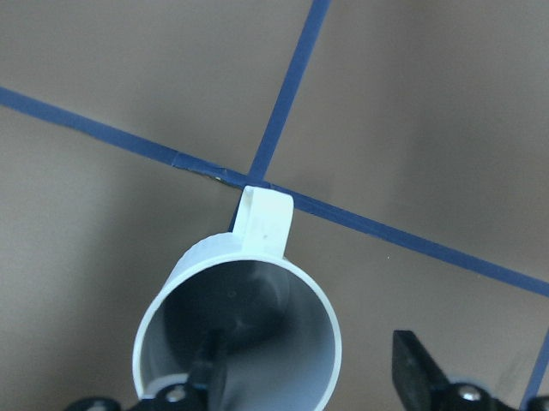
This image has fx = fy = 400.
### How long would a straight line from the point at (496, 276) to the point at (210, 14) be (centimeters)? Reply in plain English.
Straight-line distance, the point at (496, 276) to the point at (210, 14): 25.7 cm.

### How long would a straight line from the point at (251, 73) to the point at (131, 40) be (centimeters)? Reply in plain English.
Straight-line distance, the point at (251, 73) to the point at (131, 40): 7.3 cm.

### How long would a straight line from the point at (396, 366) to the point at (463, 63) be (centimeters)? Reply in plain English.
Straight-line distance, the point at (396, 366) to the point at (463, 63): 21.1 cm.

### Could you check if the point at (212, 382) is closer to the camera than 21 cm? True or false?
true

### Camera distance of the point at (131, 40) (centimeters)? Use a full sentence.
From the viewpoint of this photo, the point at (131, 40) is 23.4 cm away.

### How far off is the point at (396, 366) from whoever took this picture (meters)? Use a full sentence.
The point at (396, 366) sits 0.145 m from the camera.

